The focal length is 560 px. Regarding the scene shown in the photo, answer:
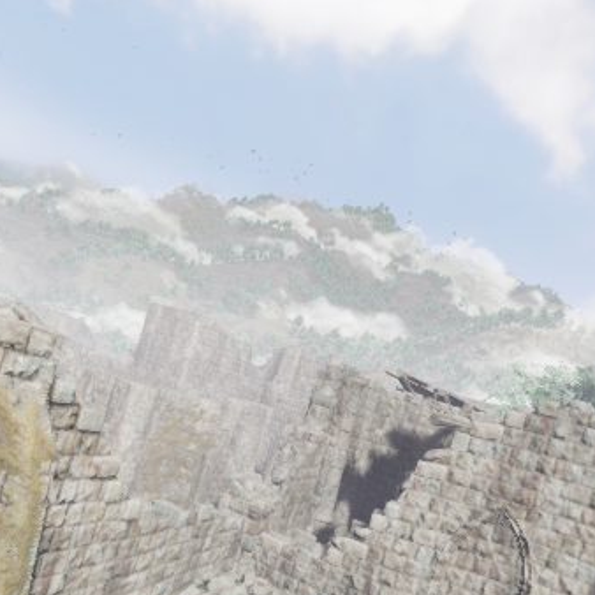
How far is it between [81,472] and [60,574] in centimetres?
183

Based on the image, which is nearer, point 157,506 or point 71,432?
point 71,432

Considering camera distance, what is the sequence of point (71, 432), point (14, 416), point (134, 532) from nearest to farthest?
point (14, 416), point (71, 432), point (134, 532)

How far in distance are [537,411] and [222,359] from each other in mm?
35529

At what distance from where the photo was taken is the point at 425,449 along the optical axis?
23.7 m

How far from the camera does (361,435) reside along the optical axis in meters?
22.9

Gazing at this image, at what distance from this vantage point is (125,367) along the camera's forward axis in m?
48.7

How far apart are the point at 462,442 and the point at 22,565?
1048cm

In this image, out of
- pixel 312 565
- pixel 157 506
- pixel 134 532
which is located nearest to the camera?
pixel 134 532

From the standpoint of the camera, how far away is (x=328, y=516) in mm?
19129

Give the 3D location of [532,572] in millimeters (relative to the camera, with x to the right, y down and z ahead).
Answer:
(5361, 6387, 12437)

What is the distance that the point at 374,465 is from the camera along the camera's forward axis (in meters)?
24.4

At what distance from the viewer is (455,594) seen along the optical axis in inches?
516

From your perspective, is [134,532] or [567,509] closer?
[134,532]

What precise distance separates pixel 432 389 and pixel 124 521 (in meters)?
17.2

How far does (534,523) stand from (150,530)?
28.8ft

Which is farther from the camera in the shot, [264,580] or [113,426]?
[113,426]

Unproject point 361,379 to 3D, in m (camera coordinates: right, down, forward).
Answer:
(2.43, 3.33, 21.45)

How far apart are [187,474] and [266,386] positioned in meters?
17.1

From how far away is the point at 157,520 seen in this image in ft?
38.6

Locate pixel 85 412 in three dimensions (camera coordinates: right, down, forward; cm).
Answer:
(-351, 197, 898)

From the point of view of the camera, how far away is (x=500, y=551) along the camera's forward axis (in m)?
13.1

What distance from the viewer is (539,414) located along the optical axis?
13.4m
